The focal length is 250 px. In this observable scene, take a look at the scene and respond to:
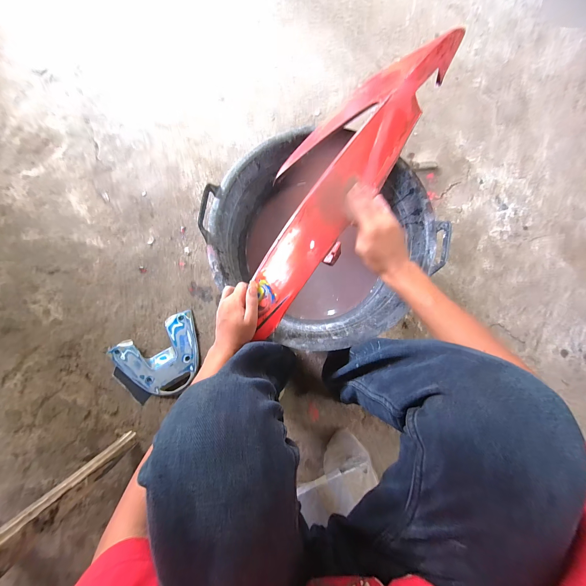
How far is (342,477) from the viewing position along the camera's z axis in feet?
1.562

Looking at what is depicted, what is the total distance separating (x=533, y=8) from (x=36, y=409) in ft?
6.422

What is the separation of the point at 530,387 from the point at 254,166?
0.560 m

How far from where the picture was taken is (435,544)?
0.200 meters

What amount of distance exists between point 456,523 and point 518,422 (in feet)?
0.304

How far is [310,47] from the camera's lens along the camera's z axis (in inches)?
31.15

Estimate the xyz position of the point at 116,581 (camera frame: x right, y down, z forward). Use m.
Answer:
(-0.150, 0.245, 0.210)

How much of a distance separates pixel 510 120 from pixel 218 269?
101.2cm

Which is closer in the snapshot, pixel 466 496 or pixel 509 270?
pixel 466 496

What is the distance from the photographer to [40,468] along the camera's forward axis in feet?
1.945

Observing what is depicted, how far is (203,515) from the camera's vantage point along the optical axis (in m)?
0.142

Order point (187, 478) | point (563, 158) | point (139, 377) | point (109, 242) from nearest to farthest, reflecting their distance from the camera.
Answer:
point (187, 478)
point (139, 377)
point (109, 242)
point (563, 158)

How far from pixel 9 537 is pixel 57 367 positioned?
1.201 ft

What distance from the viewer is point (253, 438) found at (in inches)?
6.61

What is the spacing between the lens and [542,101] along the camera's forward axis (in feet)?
2.585

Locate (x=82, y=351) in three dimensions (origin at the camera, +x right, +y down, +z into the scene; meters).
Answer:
(-0.534, 0.149, 0.629)

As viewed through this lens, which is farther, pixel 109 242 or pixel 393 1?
pixel 393 1

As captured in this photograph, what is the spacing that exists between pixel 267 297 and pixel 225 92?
72.7 centimetres

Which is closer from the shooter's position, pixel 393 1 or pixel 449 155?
pixel 449 155

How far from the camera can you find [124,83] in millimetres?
780

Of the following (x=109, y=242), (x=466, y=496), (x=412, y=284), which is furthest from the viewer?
(x=109, y=242)

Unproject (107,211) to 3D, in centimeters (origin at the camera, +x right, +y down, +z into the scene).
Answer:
(-52.2, -22.8, 69.7)

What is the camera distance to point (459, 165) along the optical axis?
761 millimetres
